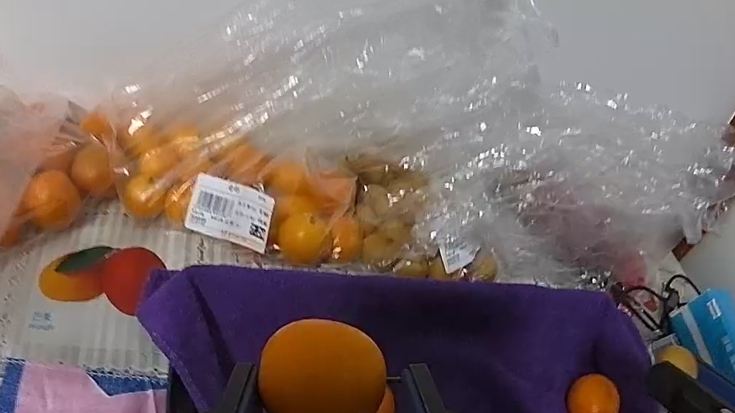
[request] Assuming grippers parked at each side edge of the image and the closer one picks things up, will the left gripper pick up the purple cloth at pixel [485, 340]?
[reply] no
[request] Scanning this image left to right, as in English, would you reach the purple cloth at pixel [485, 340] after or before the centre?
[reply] after
